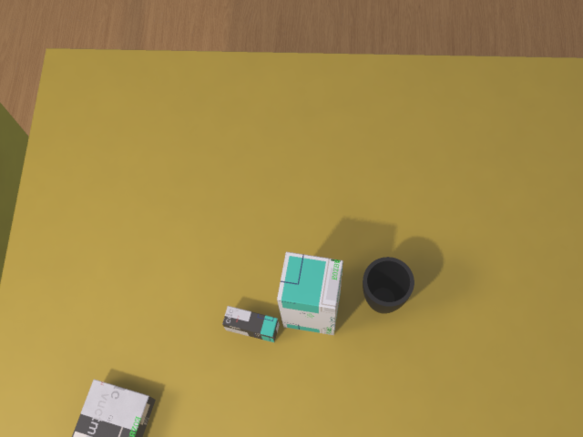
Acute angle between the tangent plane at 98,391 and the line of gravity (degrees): 90
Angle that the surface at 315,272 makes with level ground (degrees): 0
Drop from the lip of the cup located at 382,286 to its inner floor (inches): 2.9
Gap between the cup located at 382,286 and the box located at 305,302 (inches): 0.9
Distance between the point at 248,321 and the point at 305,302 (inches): 4.5
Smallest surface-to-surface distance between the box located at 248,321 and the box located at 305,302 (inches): 0.2
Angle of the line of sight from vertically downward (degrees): 21
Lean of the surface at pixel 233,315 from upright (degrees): 90
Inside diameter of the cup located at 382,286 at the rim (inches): 1.8
